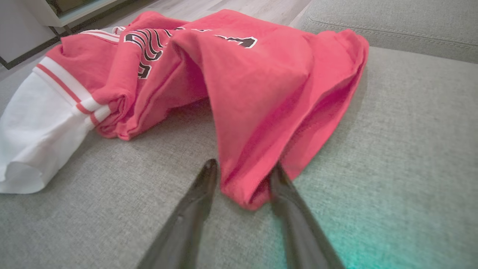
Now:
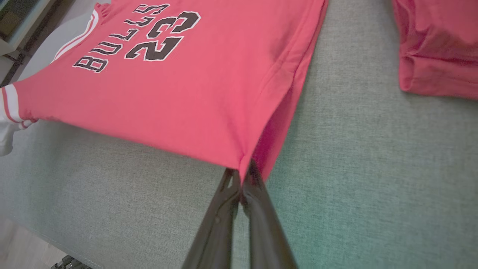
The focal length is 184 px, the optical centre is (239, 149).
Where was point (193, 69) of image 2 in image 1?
out of view
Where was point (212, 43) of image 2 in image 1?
out of view
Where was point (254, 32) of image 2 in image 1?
out of view
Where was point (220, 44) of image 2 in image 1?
out of view
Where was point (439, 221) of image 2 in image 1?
out of view
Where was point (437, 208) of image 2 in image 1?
out of view
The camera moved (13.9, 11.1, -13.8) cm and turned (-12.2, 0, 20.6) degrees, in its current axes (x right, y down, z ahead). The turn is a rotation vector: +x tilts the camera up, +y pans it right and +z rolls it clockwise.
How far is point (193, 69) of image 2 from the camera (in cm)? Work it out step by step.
In image 1: out of view, so can't triangulate
Estimated depth ≈ 18.2 cm
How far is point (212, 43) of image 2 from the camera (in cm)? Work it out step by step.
In image 1: out of view, so can't triangulate
Estimated depth ≈ 19.0 cm
